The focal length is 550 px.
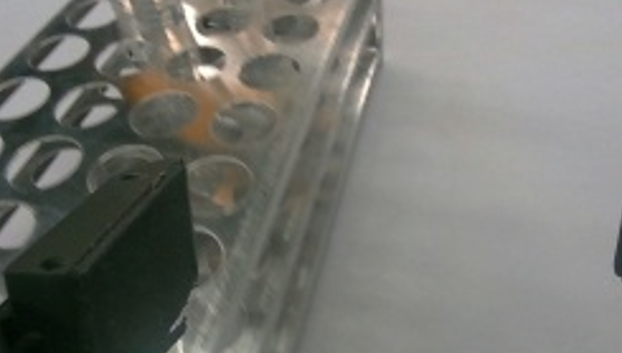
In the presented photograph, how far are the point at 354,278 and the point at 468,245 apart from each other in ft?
0.15

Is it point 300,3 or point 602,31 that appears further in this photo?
point 602,31

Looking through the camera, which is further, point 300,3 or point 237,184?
point 300,3

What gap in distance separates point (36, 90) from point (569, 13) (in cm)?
27.4

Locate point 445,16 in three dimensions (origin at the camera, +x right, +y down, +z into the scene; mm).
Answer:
(78, -92, 315)

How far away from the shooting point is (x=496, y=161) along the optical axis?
0.778ft

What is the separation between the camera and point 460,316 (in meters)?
0.19

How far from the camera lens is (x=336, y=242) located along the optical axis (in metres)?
0.22

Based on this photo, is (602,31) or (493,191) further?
(602,31)

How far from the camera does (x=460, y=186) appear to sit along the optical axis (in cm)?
23.0

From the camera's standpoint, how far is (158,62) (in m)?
0.18

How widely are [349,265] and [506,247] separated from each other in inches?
2.41

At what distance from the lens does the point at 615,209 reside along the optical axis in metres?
0.21

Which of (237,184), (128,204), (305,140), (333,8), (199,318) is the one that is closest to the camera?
(128,204)

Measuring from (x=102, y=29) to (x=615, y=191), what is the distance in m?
0.21

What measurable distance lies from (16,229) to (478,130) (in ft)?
0.62

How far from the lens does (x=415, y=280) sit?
0.20 m

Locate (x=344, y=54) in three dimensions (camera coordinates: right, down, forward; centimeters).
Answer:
(1.2, -4.4, 20.1)

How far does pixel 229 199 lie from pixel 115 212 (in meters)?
0.06

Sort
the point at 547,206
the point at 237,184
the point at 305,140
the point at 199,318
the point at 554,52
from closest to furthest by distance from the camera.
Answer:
the point at 199,318 → the point at 237,184 → the point at 305,140 → the point at 547,206 → the point at 554,52

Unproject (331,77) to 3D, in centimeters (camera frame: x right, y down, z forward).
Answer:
(0.7, -3.3, 18.8)

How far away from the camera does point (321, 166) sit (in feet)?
0.62

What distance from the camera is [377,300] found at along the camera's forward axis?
197 mm
